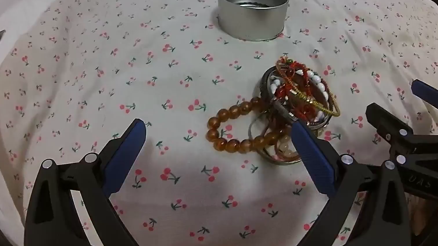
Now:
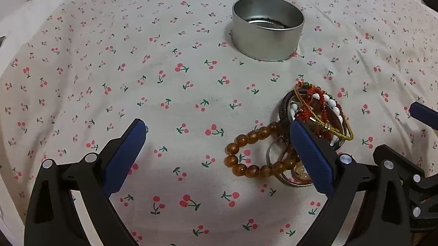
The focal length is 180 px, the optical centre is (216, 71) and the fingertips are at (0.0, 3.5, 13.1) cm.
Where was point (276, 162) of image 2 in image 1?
[257, 137]
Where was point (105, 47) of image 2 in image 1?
[99, 34]
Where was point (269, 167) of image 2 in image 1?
[250, 141]
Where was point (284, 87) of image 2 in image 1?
[268, 64]
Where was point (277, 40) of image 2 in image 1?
[262, 20]
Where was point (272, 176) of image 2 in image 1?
[253, 151]
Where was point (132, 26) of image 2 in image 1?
[125, 13]
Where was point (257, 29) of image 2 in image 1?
[241, 8]
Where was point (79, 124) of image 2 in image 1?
[72, 105]
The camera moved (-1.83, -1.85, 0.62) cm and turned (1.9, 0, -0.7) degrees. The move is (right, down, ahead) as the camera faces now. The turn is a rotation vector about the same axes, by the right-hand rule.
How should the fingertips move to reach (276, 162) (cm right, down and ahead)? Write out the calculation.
Same point in image 1: (257, 137)
Lens distortion: too large to triangulate
Depth by eye ≈ 13.7 cm
Right of the camera ≈ 5.3 cm
Down from the camera ≈ 8.1 cm
From the fingertips = (right, down, depth) − fingertips = (5.3, 8.1, 13.7) − (0.0, 3.5, 13.1) = (5.3, 4.6, 0.6) cm
If I closed now, would that point be between the fingertips? no
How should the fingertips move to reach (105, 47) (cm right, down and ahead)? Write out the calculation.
Same point in image 1: (99, 34)
Lens distortion: too large to triangulate
Depth by eye ≈ 26.7 cm
Right of the camera ≈ -19.4 cm
Down from the camera ≈ -4.1 cm
From the fingertips = (right, down, depth) − fingertips = (-19.4, -4.1, 26.7) − (0.0, 3.5, 13.1) = (-19.4, -7.6, 13.6) cm
If I closed now, would that point be between the fingertips? no
